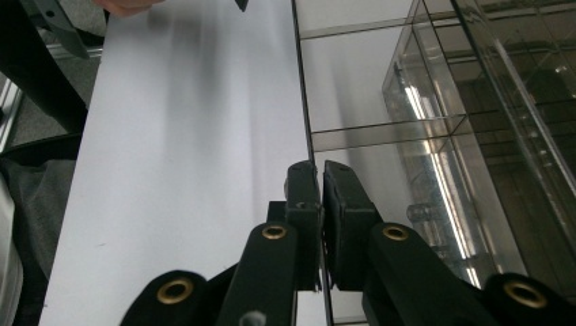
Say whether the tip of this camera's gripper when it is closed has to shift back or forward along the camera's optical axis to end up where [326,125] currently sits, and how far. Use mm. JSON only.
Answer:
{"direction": "forward", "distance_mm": 116}

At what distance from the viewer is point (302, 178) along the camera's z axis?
9.2 centimetres

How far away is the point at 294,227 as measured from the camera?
71 mm

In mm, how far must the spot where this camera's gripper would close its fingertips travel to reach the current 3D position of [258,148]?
117

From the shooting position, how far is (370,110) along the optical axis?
23.0 centimetres

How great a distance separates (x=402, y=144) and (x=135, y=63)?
24.4cm

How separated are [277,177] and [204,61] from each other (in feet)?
0.44

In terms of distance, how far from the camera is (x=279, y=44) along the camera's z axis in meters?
0.27

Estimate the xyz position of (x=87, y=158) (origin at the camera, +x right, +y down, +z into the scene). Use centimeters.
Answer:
(-15.8, -0.4, 23.2)

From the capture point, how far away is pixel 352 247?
0.08m

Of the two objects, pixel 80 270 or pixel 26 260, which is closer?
pixel 80 270

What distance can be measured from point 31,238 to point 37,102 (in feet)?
0.80

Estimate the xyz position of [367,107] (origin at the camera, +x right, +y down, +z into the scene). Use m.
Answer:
(0.062, -0.043, 0.232)

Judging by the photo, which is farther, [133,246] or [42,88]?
[42,88]

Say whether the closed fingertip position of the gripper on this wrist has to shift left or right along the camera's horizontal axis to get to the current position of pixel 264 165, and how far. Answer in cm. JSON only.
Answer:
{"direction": "left", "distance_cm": 2.6}

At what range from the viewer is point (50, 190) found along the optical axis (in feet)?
1.00

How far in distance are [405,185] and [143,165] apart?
0.634ft

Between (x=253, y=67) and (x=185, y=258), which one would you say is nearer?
(x=185, y=258)

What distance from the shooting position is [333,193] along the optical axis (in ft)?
0.29

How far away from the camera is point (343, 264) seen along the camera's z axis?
7.7cm

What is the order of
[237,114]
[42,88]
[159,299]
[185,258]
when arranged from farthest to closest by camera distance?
[42,88]
[237,114]
[185,258]
[159,299]

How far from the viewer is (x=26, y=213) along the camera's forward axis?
298mm

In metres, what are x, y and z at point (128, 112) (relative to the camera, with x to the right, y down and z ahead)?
(-0.135, -0.043, 0.248)

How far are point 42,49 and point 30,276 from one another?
0.27m

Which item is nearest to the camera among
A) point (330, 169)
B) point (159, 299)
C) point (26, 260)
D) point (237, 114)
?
point (159, 299)

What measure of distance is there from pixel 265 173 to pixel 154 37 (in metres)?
0.18

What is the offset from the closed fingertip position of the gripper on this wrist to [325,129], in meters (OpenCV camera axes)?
(0.020, -0.032, 0.113)
